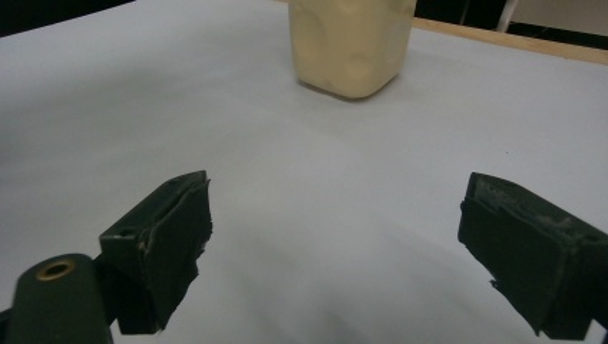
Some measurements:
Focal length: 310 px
does the point at (154, 145) sit closer to the lens than the point at (425, 79) does
Format: JSON

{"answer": true}

how far the point at (472, 168) from the point at (172, 268)
In meters, please. Format: JSON

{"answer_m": 0.192}

Tell me if the point at (472, 168) is beyond 0.3 meters from the camera. Format: JSON

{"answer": false}

nearer the camera? the point at (172, 268) or the point at (482, 324)
Format: JSON

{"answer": "point at (172, 268)"}

